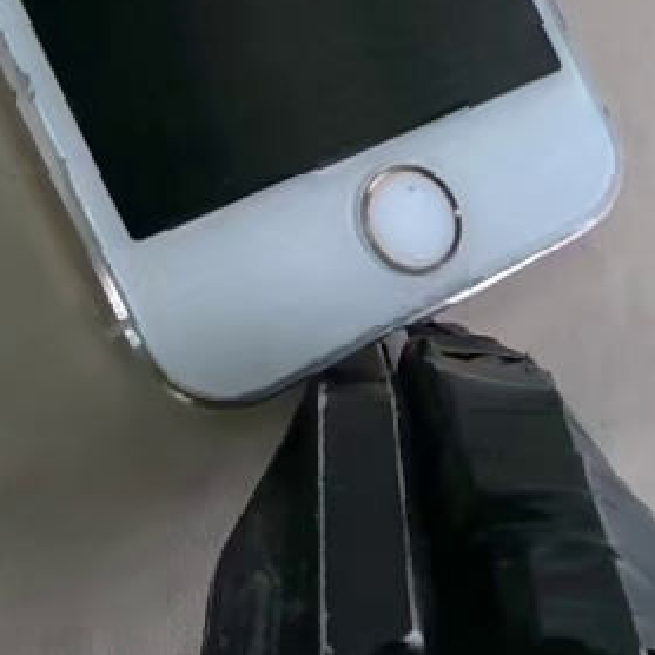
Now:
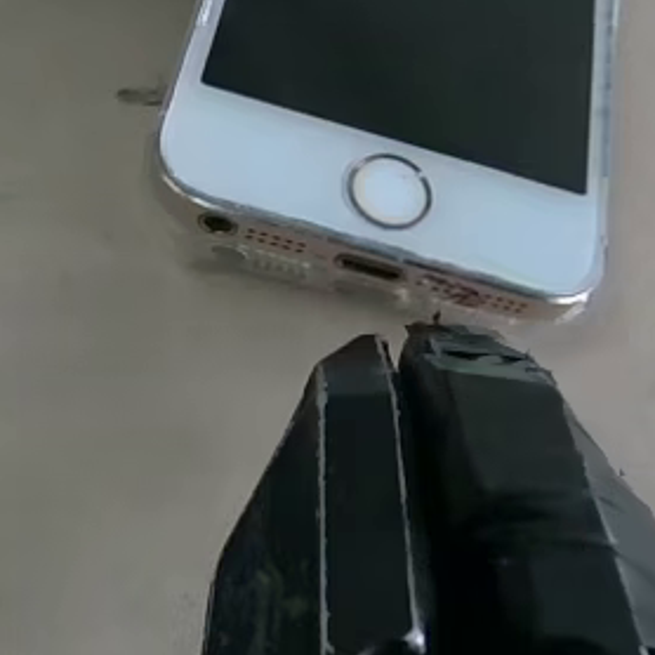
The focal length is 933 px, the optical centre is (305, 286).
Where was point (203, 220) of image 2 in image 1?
moved
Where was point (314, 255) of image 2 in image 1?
moved
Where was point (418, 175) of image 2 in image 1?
moved
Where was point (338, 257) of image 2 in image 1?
moved
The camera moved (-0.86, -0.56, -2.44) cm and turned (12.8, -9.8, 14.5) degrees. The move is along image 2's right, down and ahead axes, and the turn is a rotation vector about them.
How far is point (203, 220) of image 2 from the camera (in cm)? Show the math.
In image 1: it moved, so can't triangulate
Estimated depth ≈ 11.5 cm
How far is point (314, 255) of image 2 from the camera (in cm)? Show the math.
In image 1: it moved, so can't triangulate
Estimated depth ≈ 11.8 cm
